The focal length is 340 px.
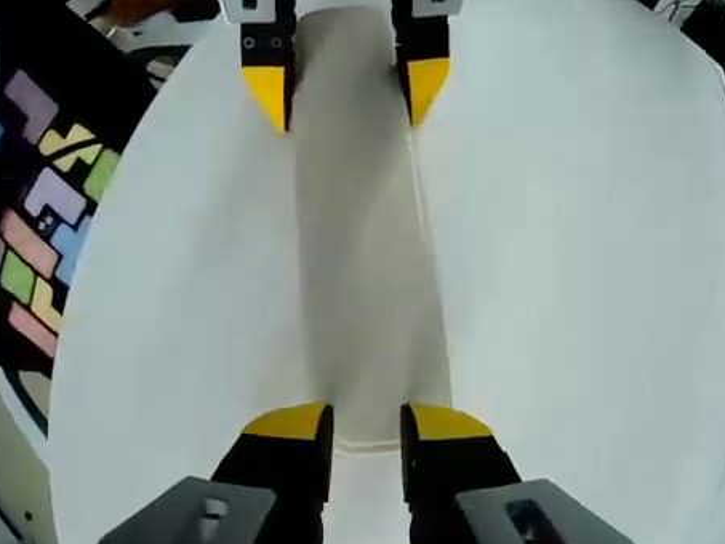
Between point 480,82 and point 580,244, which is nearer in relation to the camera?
point 580,244

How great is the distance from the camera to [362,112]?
0.513 feet

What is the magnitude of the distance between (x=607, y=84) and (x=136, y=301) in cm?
37.0

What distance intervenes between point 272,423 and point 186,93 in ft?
0.721

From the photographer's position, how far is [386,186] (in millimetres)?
150

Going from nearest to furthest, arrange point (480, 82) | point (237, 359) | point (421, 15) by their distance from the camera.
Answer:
point (421, 15) → point (237, 359) → point (480, 82)

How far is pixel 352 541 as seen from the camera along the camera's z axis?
0.138 metres

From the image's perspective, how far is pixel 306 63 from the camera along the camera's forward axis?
0.163 m

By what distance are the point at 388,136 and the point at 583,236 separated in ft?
0.410

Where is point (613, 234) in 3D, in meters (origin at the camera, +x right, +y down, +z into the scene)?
(0.154, -0.021, 0.165)

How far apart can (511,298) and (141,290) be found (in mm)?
203

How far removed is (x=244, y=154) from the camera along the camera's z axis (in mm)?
179

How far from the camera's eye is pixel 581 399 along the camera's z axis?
14.9 cm

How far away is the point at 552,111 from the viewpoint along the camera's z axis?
18.1cm

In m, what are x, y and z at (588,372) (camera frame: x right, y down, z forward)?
(0.124, 0.057, 0.151)

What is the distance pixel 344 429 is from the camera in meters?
0.128

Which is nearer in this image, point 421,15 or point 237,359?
point 421,15

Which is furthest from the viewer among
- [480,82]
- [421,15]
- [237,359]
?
[480,82]

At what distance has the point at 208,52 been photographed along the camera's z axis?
19.8 cm

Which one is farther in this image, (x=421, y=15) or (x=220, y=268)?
(x=220, y=268)

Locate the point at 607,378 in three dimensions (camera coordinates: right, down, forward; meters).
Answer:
(0.140, 0.063, 0.150)

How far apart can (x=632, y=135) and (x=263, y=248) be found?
270mm

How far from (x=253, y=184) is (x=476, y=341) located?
0.469 ft
